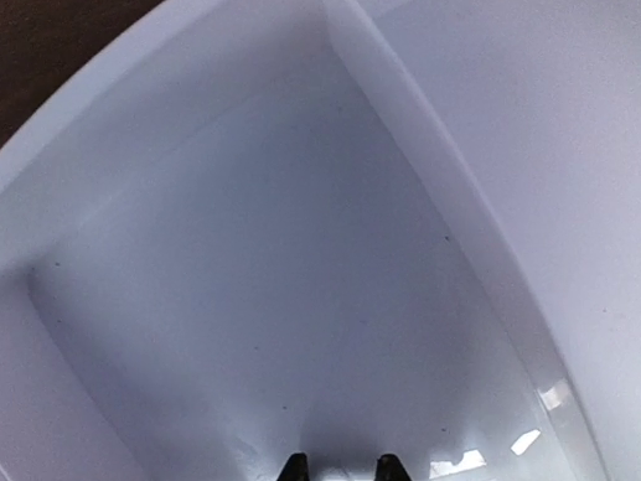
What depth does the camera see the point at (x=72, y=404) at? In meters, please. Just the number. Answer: 0.090
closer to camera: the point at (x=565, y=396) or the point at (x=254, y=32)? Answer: point at (x=254, y=32)
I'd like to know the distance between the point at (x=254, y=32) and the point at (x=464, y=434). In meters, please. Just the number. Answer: 0.096
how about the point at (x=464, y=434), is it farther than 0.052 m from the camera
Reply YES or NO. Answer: YES
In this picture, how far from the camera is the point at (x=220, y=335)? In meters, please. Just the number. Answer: 0.091
